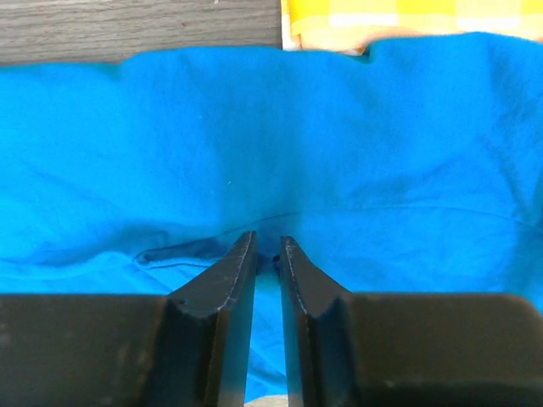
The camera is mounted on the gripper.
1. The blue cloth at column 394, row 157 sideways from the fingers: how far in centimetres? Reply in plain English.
My estimate is 5.6 centimetres right.
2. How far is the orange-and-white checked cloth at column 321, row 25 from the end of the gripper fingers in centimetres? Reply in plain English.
The orange-and-white checked cloth at column 321, row 25 is 9.4 centimetres away.
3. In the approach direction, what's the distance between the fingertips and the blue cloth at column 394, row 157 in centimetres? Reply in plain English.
Approx. 2.7 centimetres.
